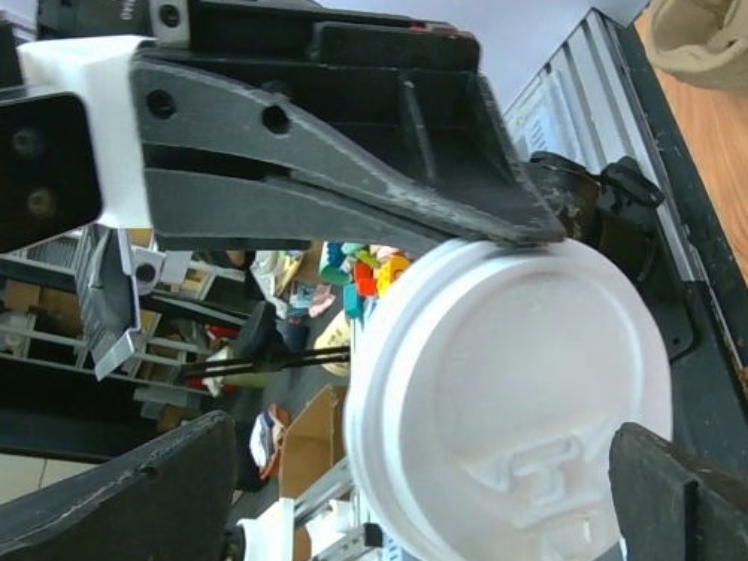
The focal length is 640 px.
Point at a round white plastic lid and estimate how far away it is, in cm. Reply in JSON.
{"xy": [508, 360], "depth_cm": 14.7}
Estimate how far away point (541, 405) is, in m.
0.152
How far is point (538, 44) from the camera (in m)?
0.702
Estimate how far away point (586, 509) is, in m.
0.157
